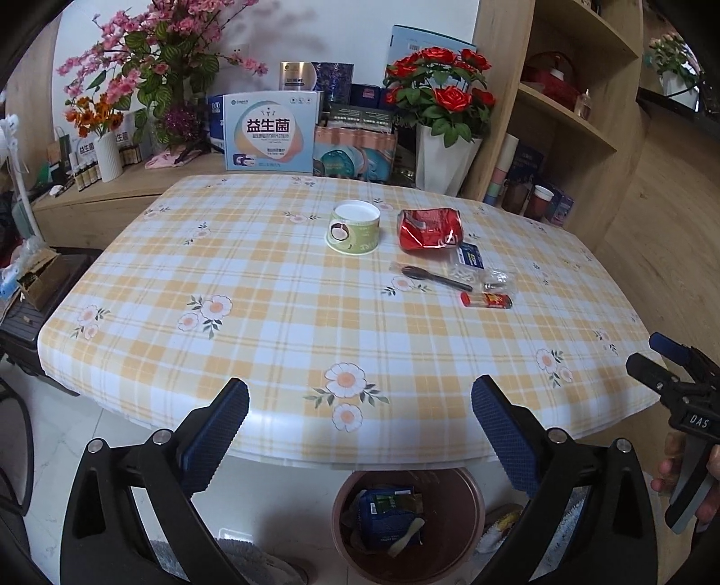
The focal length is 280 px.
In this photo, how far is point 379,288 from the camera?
357 mm

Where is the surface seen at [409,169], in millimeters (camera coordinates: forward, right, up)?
(814, 167, 416)

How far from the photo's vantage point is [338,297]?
0.336m

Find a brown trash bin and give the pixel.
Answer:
[468,495]

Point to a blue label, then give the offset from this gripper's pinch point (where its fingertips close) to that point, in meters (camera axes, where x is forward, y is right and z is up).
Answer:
(468,261), offset (0.256, 0.165, 0.090)

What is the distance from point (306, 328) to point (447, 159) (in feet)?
1.839

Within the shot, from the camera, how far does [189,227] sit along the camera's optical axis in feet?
1.340

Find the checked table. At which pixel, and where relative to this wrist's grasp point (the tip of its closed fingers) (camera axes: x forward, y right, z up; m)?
(270,342), offset (0.145, -0.090, -0.010)

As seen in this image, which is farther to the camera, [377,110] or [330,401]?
[377,110]

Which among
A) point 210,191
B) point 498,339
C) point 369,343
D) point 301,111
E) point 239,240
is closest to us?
point 369,343

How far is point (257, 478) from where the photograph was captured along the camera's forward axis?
1.806 feet

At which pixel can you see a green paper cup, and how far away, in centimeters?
(353,227), 37.7 centimeters

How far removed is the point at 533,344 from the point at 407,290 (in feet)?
0.640

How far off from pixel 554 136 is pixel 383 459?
119.7 cm

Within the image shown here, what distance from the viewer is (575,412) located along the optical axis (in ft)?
0.818

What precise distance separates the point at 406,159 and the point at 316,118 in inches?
13.56

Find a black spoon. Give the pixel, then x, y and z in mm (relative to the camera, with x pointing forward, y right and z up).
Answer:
[434, 277], at (381, 109, 31)

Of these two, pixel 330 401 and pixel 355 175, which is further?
pixel 355 175

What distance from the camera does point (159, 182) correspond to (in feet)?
2.067

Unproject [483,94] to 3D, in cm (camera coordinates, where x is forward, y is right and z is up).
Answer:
(49.3, 31.0, 50.7)

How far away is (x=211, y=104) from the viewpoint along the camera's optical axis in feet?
2.207

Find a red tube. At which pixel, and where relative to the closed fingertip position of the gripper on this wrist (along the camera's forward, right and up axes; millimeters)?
(486,300), offset (229, 181, 32)

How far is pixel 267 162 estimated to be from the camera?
0.682 meters
